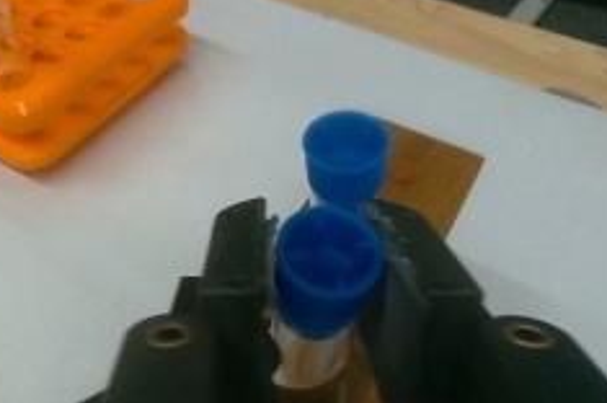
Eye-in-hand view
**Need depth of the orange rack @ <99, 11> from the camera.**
28.1 centimetres

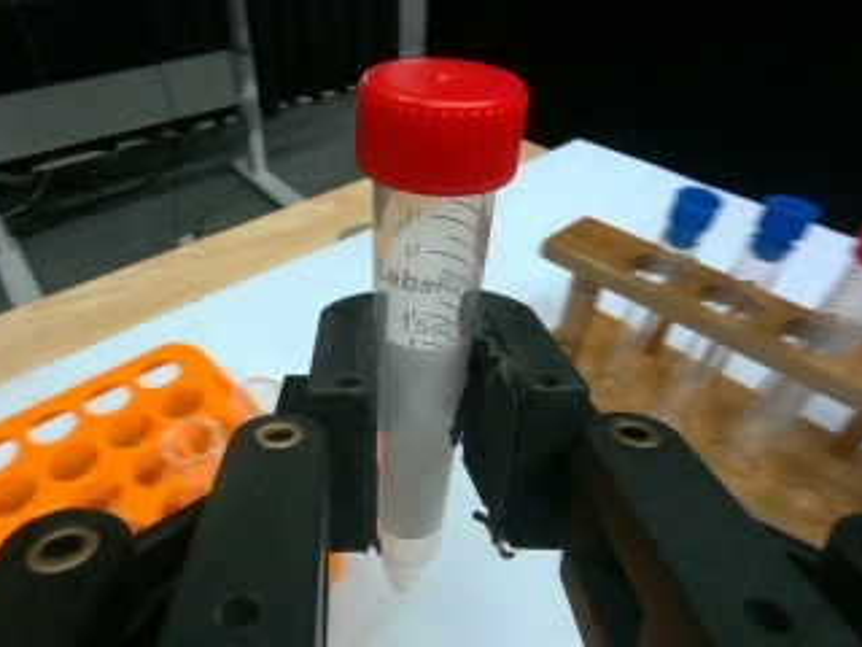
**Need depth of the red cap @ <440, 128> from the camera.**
6.5 centimetres

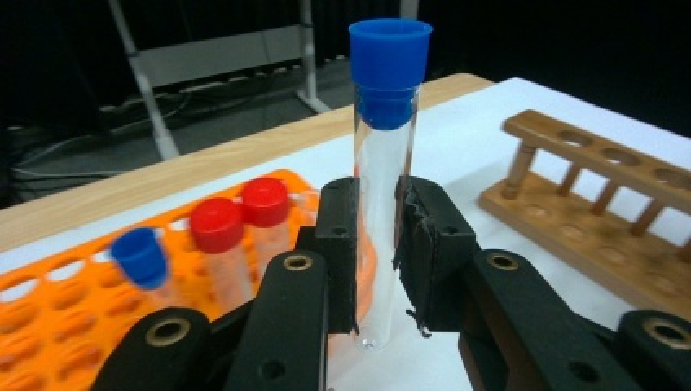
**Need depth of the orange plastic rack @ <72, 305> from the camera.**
19.2 centimetres

